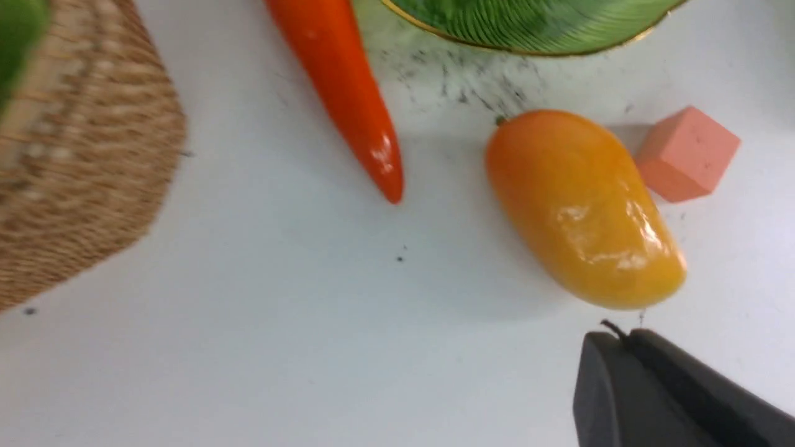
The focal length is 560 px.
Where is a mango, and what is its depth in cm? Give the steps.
Location: (584, 207)
Edges: (529, 111), (633, 309)
Apparent size = sqrt((633 - 529)**2 + (309 - 111)**2) = 224 px
True size ~ 10.4 cm
Depth = focal length * true size / apparent size = 560 * 10.4 / 224 = 26.0 cm
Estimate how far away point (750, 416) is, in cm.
8.2
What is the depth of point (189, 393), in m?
0.27
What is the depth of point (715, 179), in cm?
27.4
